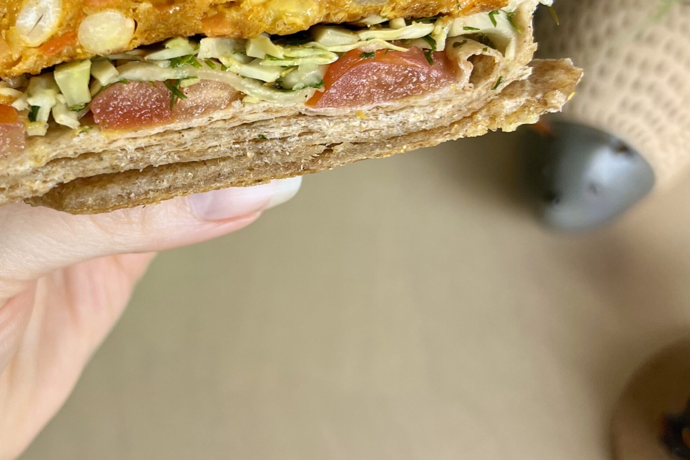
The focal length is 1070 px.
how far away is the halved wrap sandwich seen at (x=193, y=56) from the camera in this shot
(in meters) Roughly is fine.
The halved wrap sandwich seen at (x=193, y=56) sits about 0.18 m away.
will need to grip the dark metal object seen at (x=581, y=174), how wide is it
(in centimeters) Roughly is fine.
I'd estimate 3 cm.
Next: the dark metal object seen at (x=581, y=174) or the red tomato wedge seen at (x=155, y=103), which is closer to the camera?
The red tomato wedge is closer.
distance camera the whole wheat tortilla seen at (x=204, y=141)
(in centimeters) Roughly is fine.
Depth: 18 cm.
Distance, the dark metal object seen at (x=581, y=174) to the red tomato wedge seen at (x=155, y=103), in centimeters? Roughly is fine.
13 cm
